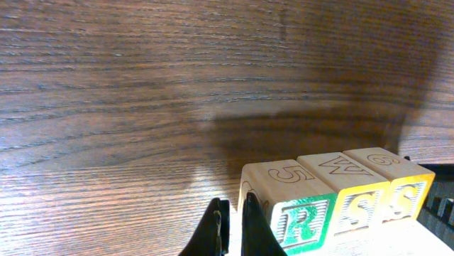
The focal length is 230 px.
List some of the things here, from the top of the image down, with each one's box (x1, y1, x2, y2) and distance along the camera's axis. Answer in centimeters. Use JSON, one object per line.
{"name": "wooden letter block", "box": [344, 148, 435, 222], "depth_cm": 10.9}
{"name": "wooden letter block", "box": [297, 153, 389, 239], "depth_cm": 9.9}
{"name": "wooden letter block", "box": [238, 160, 336, 255], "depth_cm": 8.8}

